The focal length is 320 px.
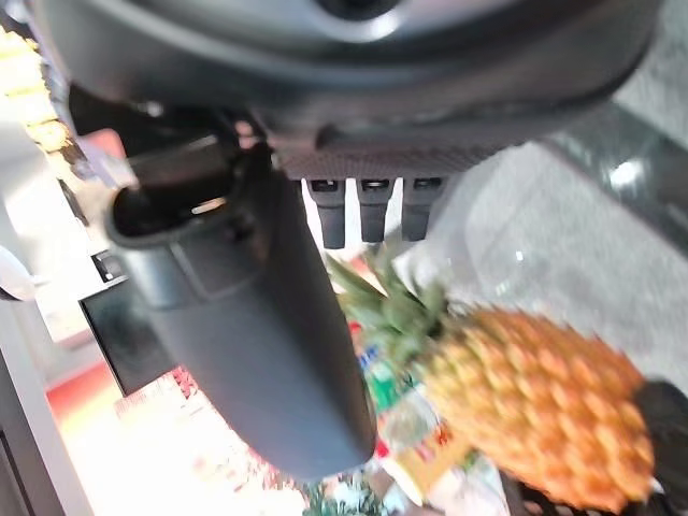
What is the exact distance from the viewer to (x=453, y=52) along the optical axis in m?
0.043

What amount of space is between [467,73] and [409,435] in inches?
18.89

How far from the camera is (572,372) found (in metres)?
0.159

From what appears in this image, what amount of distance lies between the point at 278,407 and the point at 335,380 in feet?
0.049

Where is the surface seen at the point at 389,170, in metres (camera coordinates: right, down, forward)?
(0.013, -0.025, 0.084)

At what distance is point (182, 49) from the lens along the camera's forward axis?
0.137ft

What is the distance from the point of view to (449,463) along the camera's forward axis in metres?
0.443

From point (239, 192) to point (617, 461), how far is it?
18.8 cm

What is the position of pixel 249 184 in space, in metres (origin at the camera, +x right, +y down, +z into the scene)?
(-0.015, -0.014, 0.055)

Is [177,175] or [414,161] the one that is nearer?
[177,175]

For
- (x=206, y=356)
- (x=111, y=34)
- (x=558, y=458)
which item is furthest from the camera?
(x=558, y=458)

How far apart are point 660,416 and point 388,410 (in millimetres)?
368

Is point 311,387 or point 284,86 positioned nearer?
point 284,86

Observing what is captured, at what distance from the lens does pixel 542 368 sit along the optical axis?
16.5cm

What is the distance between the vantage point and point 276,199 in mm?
59

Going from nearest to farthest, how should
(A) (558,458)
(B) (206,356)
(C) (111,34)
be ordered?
(C) (111,34)
(B) (206,356)
(A) (558,458)

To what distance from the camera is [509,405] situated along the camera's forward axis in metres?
0.167

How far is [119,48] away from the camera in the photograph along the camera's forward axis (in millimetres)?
41

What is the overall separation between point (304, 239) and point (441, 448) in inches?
18.99

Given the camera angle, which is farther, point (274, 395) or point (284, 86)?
point (274, 395)

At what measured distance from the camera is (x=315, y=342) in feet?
0.233

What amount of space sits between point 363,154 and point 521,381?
6.18 inches

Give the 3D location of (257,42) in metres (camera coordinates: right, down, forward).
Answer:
(-0.011, -0.029, 0.041)
